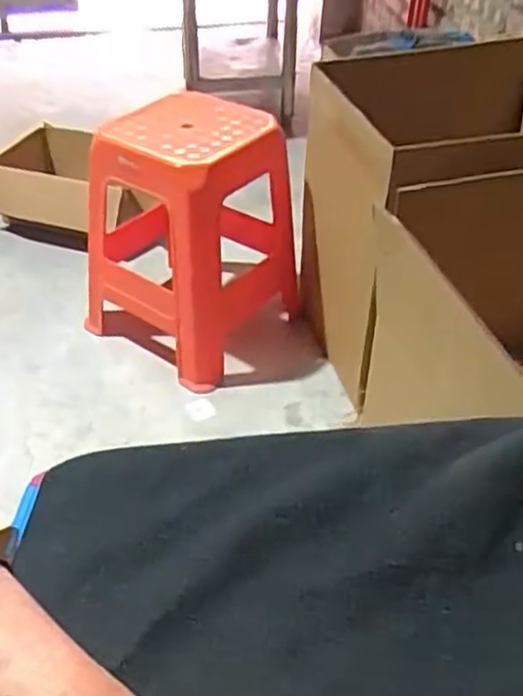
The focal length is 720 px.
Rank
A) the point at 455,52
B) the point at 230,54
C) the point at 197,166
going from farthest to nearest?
the point at 230,54 > the point at 455,52 > the point at 197,166

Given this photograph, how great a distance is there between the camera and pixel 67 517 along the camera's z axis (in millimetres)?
408

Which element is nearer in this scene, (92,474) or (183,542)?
(183,542)

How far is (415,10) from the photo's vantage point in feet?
7.98

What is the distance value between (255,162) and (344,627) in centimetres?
105.5

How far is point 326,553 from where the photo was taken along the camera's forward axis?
38.9 centimetres

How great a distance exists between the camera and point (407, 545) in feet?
1.30

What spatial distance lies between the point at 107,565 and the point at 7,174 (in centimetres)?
165.5

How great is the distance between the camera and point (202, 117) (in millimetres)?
1347

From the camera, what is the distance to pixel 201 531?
40.0cm

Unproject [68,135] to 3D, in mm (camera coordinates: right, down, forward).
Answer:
(-526, -580, 1914)

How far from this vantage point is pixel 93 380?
150.1cm

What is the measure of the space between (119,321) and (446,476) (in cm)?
125.9

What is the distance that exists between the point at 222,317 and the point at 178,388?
173 mm

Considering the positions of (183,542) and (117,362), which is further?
(117,362)

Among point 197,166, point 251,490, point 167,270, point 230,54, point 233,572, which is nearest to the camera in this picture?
point 233,572

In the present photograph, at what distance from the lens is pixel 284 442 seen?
1.496ft

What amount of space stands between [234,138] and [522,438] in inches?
38.87

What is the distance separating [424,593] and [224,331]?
1.17m

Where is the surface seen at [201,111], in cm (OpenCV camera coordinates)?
(-11.3, -44.6, 135.0)

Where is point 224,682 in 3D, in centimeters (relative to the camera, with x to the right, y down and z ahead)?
(-1.8, 15.6, 34.0)

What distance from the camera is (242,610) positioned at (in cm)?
36.6
